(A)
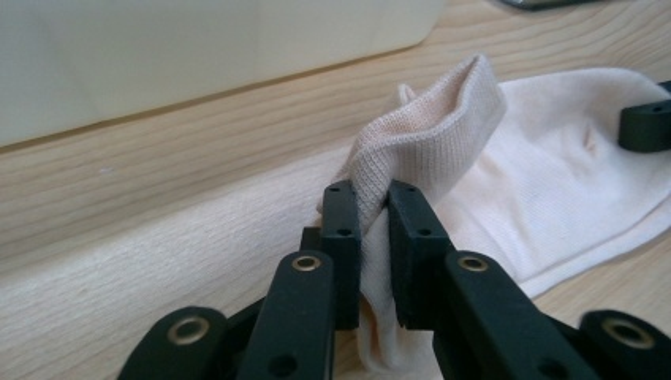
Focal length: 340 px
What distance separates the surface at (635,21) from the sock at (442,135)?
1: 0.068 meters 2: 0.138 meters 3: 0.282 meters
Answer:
3
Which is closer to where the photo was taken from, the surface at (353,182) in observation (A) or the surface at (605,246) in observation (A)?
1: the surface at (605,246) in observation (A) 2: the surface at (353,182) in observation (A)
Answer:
2
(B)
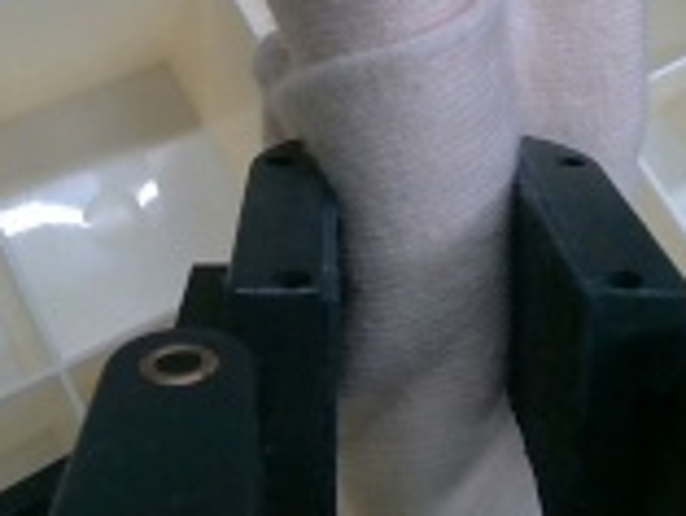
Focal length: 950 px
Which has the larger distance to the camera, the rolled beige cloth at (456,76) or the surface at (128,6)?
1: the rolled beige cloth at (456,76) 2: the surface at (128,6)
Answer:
2
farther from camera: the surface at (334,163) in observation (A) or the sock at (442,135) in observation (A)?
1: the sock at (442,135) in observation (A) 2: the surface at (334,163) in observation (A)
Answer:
2
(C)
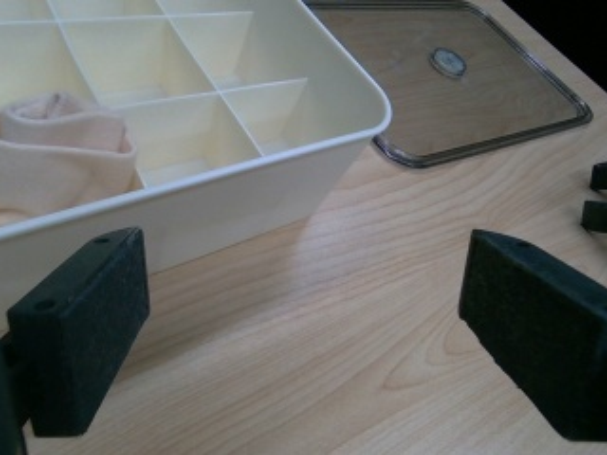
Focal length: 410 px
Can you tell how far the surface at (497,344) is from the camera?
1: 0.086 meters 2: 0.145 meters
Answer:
1
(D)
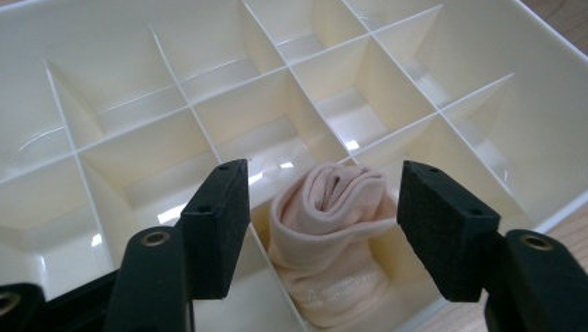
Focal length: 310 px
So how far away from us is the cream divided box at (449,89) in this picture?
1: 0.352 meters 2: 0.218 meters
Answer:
2
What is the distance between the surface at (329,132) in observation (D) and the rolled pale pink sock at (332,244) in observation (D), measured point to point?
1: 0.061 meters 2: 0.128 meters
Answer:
1
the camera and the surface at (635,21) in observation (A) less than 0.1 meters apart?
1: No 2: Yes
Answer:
1
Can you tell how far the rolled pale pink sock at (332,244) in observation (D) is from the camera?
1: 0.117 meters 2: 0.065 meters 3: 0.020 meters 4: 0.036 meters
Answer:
1
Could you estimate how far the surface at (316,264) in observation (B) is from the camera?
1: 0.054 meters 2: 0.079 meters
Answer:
2
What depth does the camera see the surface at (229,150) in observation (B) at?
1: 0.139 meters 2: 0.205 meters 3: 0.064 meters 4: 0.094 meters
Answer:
2
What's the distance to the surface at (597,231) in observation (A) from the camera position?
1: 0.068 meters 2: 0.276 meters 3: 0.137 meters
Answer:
3
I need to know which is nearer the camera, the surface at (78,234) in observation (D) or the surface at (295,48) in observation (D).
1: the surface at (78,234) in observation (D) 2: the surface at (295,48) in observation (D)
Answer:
1
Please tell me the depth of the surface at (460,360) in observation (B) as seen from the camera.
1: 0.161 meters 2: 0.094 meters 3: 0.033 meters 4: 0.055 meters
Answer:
2
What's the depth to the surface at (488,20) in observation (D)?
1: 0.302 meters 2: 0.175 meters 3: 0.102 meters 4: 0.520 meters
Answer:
2
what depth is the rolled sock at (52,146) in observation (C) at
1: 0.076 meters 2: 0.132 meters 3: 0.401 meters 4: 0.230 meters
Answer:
2
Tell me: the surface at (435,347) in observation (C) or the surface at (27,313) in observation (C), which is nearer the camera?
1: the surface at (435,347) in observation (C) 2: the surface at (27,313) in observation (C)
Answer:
2
